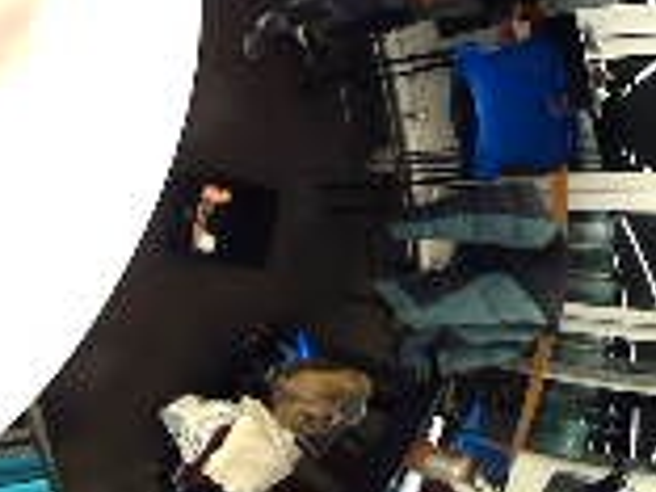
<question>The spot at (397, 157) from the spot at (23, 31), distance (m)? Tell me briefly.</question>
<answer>2.205 m or so.</answer>
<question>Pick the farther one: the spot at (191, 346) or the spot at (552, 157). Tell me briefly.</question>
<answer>The spot at (191, 346), by depth.</answer>
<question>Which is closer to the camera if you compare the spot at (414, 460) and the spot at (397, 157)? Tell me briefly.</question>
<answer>The spot at (414, 460), it seems.</answer>
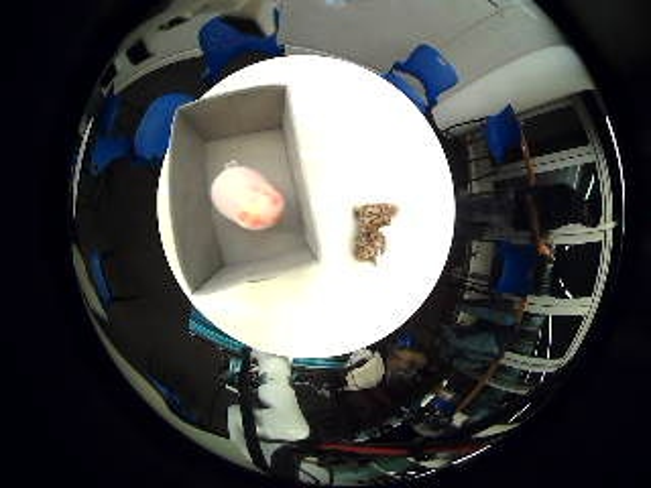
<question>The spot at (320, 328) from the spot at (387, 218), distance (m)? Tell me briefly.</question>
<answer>0.367 m or so.</answer>
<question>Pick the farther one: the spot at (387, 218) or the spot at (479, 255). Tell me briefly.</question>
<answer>The spot at (479, 255), by depth.</answer>
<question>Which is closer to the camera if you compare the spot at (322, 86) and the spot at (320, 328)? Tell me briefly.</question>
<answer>The spot at (320, 328), it seems.</answer>
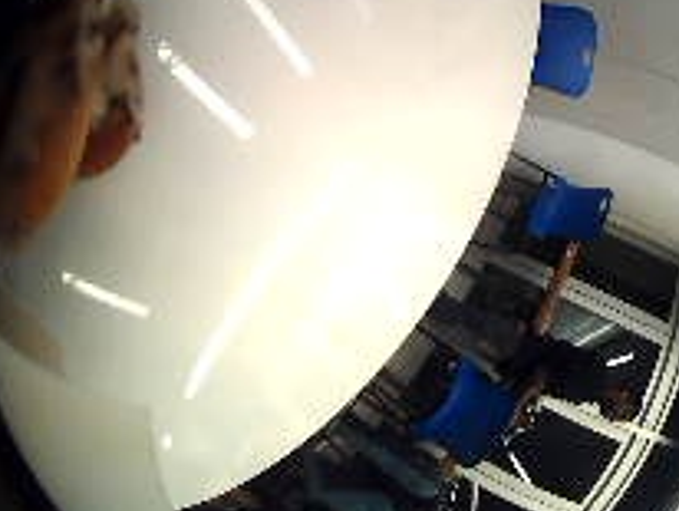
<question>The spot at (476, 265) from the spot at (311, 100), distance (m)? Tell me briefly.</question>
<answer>2.841 m or so.</answer>
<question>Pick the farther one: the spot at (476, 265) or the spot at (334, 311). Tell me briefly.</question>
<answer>The spot at (476, 265), by depth.</answer>
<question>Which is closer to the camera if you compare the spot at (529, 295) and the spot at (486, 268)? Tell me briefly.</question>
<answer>The spot at (529, 295), it seems.</answer>
